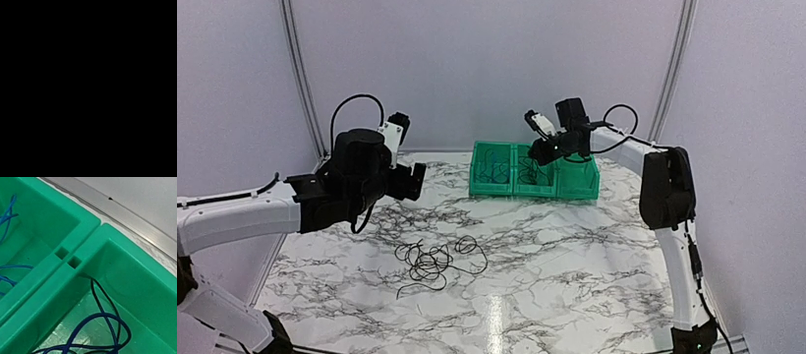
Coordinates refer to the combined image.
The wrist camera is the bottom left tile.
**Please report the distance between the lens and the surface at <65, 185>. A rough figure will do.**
around 28 cm

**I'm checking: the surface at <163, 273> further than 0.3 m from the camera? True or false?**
false

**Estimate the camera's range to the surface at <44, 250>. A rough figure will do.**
around 22 cm

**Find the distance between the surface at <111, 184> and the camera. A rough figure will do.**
around 26 cm

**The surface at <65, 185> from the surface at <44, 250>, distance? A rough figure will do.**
around 10 cm

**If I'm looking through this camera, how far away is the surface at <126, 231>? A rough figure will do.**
around 24 cm

